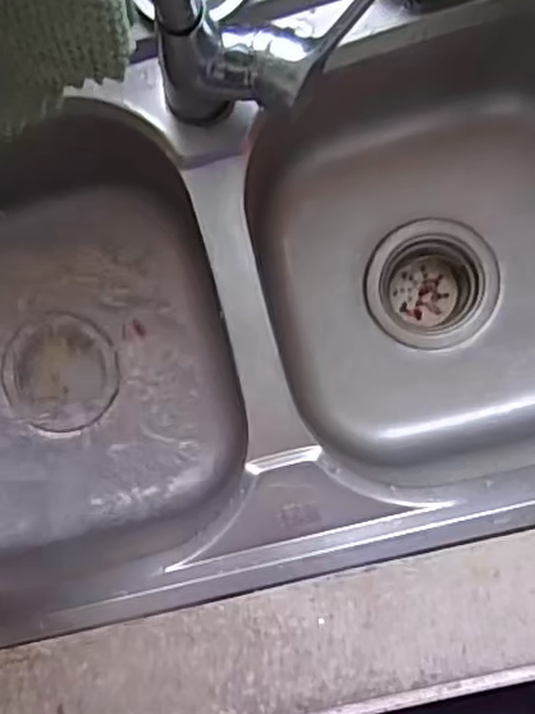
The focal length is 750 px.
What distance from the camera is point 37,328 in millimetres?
677

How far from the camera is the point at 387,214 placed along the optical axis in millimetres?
657

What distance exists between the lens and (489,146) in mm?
645

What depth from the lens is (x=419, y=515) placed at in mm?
489

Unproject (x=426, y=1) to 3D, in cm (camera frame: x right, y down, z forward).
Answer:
(9.9, -22.4, 50.9)

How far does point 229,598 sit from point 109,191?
36.5 centimetres

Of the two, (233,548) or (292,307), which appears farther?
(292,307)

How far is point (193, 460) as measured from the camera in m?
0.662

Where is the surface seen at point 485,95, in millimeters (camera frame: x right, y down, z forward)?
(170, -204, 632)

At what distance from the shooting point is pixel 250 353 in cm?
50.7

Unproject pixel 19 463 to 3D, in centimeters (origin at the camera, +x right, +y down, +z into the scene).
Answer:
(-22.6, 9.7, 66.0)

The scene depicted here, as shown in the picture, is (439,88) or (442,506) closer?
(442,506)

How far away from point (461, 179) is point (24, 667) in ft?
1.666

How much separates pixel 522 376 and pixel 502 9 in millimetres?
286

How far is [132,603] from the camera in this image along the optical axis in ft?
1.587

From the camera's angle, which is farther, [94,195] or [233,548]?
[94,195]

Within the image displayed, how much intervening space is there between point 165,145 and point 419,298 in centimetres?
31.1

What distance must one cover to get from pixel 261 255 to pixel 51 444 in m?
0.255

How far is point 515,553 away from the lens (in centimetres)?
48.1

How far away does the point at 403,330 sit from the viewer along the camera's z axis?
67.2 centimetres

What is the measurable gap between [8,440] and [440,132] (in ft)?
1.490
